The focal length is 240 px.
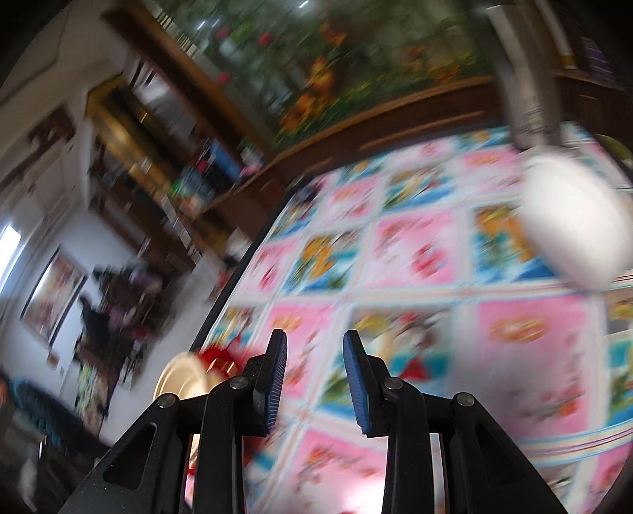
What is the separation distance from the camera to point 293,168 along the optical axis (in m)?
1.420

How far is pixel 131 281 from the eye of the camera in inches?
104.20

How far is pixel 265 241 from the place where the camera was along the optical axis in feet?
1.895

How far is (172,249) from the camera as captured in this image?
3.355 m

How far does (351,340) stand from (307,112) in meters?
1.366

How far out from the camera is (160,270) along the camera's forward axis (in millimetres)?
3637

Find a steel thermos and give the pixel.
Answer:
(525,79)

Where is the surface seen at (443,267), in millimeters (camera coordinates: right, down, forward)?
(149, -7, 249)

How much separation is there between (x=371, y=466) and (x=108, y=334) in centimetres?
383.6

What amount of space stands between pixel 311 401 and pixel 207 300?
8.323ft

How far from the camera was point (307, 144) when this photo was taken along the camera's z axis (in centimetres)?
124.0

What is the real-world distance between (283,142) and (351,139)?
44.6 centimetres

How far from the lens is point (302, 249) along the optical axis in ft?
1.476

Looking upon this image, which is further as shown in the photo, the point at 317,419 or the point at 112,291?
the point at 112,291

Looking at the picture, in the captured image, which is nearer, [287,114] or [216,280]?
[287,114]

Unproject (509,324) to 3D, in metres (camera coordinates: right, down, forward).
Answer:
(0.179, 0.047, 0.164)

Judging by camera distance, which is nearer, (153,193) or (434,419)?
(434,419)

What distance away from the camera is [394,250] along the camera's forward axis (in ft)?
1.029
